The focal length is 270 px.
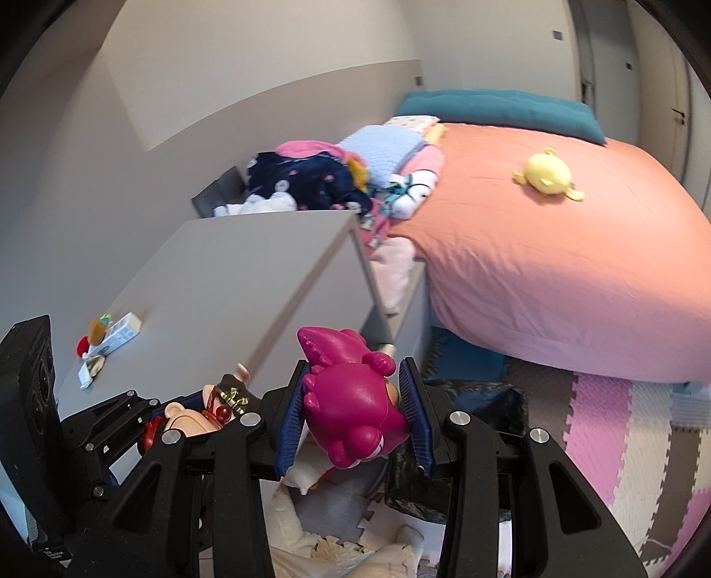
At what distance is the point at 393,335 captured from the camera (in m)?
0.581

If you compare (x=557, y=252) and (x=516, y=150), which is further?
(x=516, y=150)

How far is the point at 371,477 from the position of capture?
0.742 metres

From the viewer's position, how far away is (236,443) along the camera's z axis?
0.212ft

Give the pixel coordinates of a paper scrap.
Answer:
(91, 369)

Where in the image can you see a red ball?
(82, 345)

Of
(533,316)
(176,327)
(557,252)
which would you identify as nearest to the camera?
(176,327)

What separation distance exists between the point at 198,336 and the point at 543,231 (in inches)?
32.02

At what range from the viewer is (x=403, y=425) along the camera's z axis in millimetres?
92

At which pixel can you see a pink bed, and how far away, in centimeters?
(556, 249), 56.5 centimeters

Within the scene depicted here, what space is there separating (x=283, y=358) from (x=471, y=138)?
141.0 centimetres

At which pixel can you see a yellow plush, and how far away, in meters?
[547,176], 0.657 meters

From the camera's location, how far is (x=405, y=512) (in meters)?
0.485

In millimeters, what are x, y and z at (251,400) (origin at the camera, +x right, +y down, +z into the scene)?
(-60, 58, 141)

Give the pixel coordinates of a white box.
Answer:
(120, 338)

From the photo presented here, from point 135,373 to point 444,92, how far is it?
2.049 meters

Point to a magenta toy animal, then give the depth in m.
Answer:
(351,409), 0.087 m

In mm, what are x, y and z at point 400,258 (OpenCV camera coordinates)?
(111, -102, 667)

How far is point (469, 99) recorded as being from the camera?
1244mm

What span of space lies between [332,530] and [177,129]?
47.89 inches

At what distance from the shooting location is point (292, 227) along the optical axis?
367mm

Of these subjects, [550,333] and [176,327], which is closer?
[176,327]

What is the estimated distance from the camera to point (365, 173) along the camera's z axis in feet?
2.184
